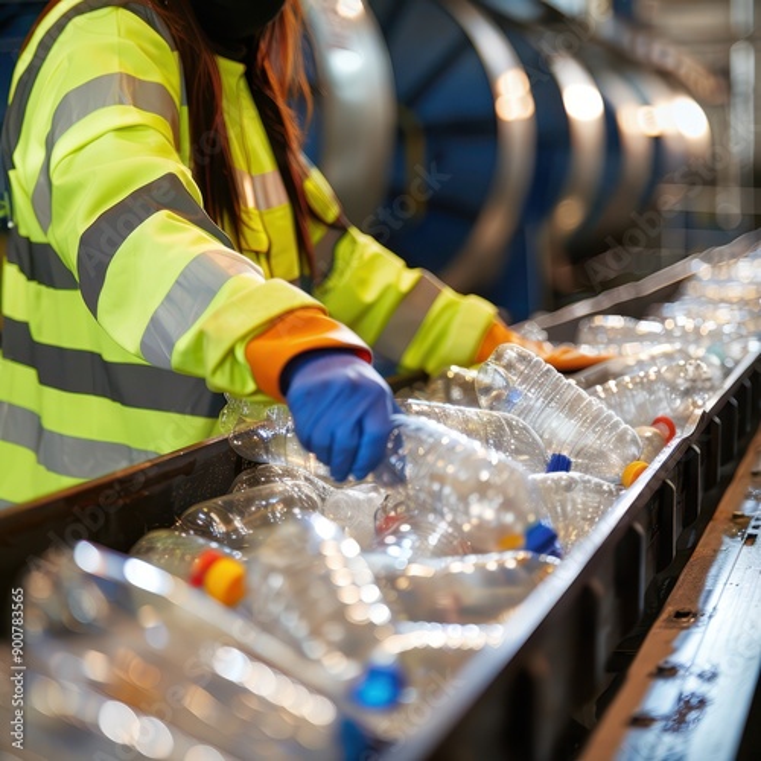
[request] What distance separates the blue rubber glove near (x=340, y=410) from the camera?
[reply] 1.70 m
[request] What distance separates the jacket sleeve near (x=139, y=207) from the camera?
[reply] 1.91 m
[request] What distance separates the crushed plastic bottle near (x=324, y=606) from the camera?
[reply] 1.54 m
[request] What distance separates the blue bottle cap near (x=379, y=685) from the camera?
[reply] 1.40 m
